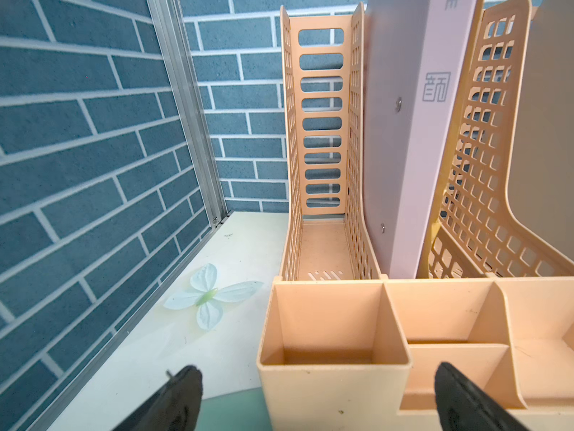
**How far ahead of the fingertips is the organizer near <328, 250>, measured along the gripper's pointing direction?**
About 253 millimetres.

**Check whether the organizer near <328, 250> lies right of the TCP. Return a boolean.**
true

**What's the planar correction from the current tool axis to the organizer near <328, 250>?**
14 millimetres right and 116 millimetres down.

